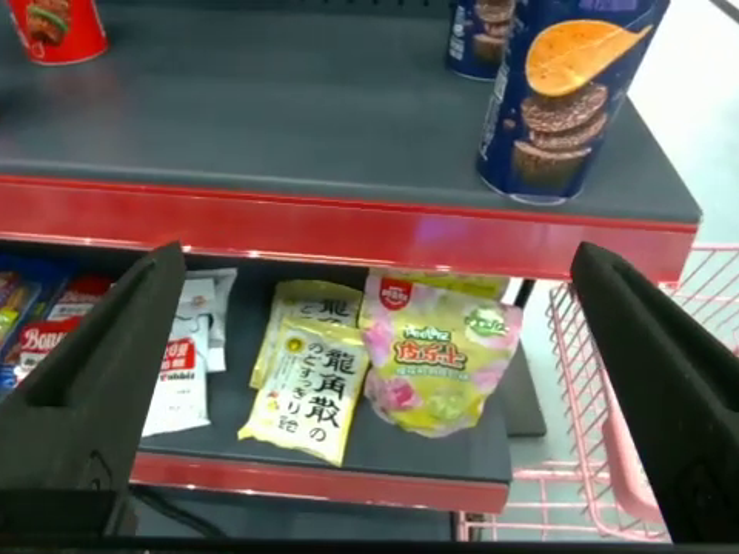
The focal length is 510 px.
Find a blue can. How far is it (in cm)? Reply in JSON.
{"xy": [579, 40], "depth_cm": 22.9}
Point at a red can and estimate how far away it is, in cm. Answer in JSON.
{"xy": [56, 23], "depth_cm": 39.0}
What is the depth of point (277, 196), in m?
0.301
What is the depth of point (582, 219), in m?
0.293
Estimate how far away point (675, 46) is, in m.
2.658
